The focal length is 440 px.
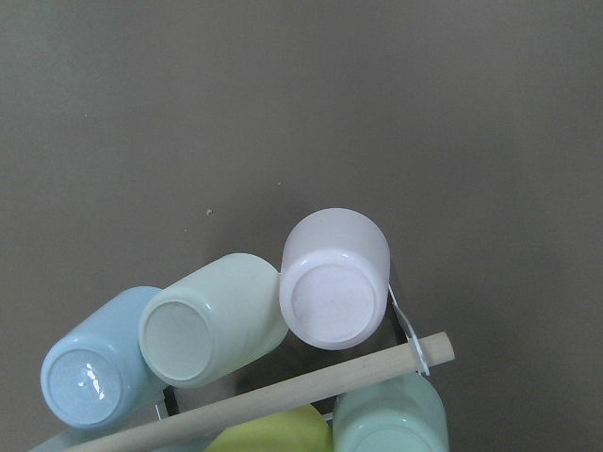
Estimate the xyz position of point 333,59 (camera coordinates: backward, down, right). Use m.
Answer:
(-0.410, -0.158, 0.029)

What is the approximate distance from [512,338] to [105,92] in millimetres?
442

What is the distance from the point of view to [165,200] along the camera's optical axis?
1.375ft

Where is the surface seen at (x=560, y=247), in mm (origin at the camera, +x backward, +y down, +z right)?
(-369, 16, 218)

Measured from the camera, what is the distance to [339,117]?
1.325ft

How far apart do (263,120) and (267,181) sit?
59mm

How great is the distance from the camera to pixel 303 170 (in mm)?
404

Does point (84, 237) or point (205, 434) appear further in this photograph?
point (84, 237)

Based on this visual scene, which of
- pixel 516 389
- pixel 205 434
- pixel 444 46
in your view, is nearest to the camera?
pixel 205 434

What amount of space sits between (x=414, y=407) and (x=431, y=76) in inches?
11.39

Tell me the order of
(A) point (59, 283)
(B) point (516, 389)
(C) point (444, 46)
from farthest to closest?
(A) point (59, 283) > (C) point (444, 46) > (B) point (516, 389)

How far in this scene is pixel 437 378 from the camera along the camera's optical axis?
0.373 m

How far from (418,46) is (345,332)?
29.1 cm

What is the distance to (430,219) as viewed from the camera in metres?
0.385

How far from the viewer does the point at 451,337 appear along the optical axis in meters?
0.374

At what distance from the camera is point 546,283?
368 mm

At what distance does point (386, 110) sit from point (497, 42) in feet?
0.373

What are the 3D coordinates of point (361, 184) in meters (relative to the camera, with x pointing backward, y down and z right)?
(-0.396, -0.040, 0.054)

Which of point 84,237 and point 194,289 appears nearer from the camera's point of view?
point 194,289

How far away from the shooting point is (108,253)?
1.385 feet

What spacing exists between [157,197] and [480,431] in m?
0.354

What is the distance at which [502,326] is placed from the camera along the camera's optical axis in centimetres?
36.9

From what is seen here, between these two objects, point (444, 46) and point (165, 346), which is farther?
point (444, 46)
